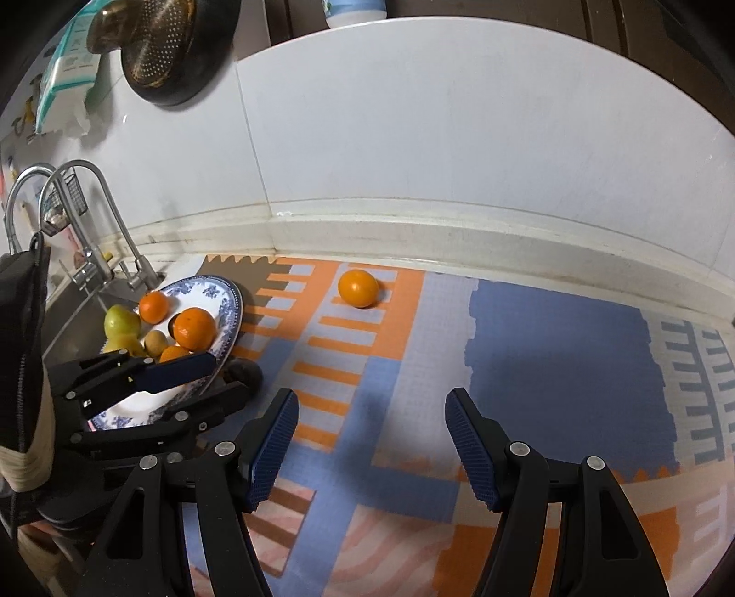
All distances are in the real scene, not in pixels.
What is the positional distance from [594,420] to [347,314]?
0.694ft

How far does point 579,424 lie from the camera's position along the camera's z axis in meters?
0.140

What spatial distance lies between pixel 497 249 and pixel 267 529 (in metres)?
0.291

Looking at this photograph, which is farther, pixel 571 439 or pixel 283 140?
pixel 283 140

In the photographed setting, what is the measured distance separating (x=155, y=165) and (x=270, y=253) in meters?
0.262

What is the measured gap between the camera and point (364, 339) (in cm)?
21.8

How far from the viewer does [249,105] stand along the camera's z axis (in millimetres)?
218

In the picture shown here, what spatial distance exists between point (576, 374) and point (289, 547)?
0.220 metres

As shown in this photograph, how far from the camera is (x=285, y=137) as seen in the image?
0.241 meters

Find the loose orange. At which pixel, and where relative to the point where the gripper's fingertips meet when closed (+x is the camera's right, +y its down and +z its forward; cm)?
(359,287), offset (-1.1, -5.9, 9.9)

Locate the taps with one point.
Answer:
(77,221)

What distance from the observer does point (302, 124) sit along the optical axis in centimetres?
22.7

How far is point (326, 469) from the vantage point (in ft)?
0.481

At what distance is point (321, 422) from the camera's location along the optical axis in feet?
0.557

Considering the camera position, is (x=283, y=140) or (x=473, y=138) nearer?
(x=473, y=138)

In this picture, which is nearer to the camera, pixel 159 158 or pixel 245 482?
pixel 245 482

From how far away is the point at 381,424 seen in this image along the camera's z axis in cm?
16.6

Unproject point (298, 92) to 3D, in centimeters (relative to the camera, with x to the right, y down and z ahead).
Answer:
(-7.0, -21.4, 20.2)

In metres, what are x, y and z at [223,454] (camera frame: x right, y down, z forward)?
(-0.045, 0.042, 0.069)
